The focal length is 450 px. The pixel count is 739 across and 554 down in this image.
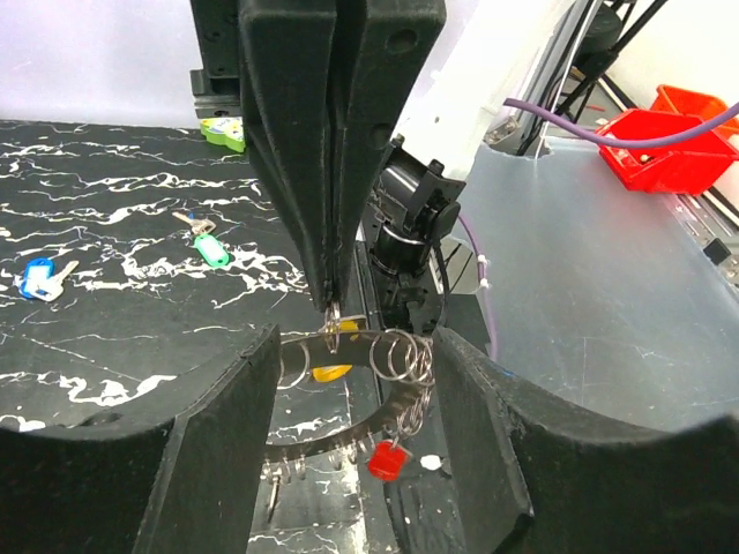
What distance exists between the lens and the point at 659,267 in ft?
1.97

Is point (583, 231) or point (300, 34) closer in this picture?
point (300, 34)

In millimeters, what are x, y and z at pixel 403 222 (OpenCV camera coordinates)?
(39, -54, 417)

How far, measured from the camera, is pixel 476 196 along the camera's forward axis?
0.63 m

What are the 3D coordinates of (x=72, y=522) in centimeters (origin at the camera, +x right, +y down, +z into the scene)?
(-2.9, 2.5, 4.6)

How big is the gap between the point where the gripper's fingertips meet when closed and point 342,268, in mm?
34

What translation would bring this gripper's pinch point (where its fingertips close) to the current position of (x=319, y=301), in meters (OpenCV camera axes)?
(-0.015, -0.010, 0.032)

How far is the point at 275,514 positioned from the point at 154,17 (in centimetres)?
56.4

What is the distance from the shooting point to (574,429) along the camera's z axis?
0.213 ft

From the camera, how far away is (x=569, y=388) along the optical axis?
17.91 inches

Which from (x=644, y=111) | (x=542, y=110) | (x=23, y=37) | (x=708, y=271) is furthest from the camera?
(x=644, y=111)

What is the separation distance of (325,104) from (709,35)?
2841 millimetres

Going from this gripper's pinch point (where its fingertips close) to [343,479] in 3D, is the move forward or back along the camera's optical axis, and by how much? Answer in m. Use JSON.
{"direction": "forward", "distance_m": 0.215}

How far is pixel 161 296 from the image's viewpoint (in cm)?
44.7

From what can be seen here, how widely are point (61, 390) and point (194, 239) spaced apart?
199 mm

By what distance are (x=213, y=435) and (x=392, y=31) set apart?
0.329 feet

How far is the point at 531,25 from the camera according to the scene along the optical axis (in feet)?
1.12

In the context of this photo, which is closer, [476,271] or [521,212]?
[476,271]

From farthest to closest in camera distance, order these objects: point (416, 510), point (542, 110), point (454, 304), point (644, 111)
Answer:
point (644, 111)
point (454, 304)
point (542, 110)
point (416, 510)

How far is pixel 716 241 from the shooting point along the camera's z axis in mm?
624

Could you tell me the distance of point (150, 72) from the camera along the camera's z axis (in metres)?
0.59

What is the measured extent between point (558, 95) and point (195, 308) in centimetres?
58.1

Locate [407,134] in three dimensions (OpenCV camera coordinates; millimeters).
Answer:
(41, -131, 405)

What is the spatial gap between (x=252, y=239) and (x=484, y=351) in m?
0.28

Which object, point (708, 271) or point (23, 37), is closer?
point (23, 37)

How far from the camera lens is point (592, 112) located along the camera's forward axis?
257.6 cm

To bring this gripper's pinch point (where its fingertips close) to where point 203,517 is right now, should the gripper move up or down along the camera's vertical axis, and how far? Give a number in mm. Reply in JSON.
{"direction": "down", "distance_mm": 21}
